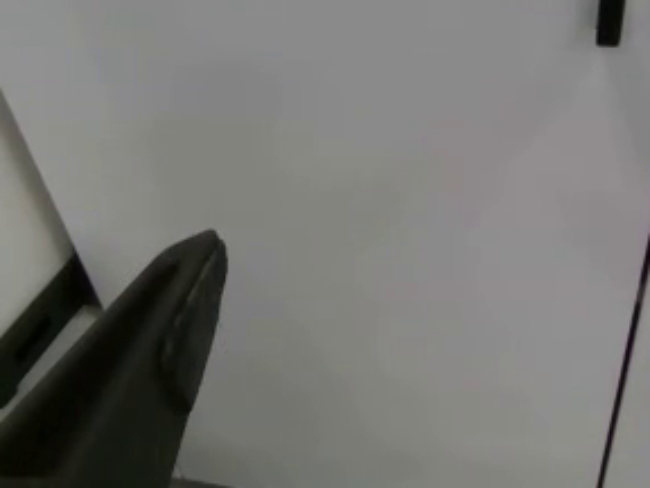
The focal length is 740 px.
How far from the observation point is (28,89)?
47.4 cm

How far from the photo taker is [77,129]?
0.483m

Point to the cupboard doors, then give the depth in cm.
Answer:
(416, 206), 43.7 cm

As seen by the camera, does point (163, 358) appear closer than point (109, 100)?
Yes

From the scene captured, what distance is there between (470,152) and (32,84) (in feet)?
0.861

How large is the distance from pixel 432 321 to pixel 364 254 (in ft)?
0.235

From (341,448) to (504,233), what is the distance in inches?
11.60

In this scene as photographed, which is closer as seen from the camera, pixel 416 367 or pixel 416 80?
pixel 416 80

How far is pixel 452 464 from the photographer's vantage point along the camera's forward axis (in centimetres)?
60.9

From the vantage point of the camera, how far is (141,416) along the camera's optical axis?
9.7 centimetres

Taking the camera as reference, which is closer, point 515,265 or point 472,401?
point 515,265

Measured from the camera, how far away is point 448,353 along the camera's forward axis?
0.517m

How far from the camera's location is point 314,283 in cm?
51.0

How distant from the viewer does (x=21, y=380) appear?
0.566 m

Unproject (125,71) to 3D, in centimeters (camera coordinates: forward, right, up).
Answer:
(44.0, -11.0, 9.7)

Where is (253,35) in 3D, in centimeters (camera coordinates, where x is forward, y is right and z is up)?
(39.7, -3.6, 10.8)

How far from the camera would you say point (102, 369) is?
3.84 inches

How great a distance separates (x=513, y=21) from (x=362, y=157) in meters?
0.121
